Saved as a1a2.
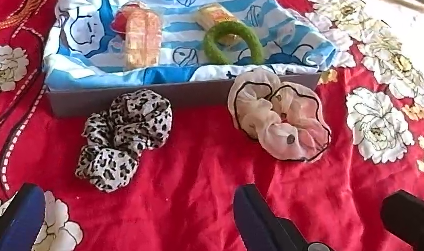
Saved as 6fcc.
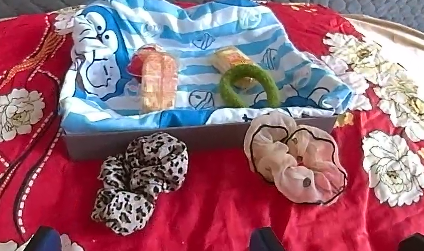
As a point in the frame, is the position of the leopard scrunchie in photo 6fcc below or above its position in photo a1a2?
below
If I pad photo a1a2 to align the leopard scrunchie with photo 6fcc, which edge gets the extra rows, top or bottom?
top
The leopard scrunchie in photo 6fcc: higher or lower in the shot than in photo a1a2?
lower
